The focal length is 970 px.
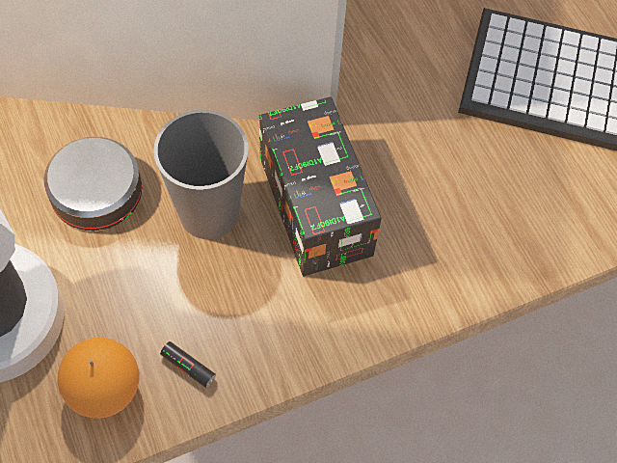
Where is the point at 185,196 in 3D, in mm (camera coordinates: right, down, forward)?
(-102, -29, 799)

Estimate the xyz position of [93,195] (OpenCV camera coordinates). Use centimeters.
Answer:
(-19.2, -3.2, 86.3)

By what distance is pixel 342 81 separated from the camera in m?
0.972

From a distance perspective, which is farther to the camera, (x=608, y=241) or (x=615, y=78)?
(x=615, y=78)

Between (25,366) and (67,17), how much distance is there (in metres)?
0.299

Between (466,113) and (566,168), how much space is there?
0.363 ft

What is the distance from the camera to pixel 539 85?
0.957 meters

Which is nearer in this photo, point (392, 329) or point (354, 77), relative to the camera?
point (392, 329)

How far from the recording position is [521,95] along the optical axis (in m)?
0.952

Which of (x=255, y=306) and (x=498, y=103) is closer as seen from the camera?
(x=255, y=306)

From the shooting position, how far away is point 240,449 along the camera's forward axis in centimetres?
168.4

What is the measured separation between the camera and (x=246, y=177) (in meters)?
0.917

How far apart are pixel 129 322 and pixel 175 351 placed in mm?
56

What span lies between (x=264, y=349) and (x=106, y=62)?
300 millimetres

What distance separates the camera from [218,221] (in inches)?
33.47

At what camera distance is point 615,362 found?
178.0cm

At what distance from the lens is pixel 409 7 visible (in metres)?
1.019
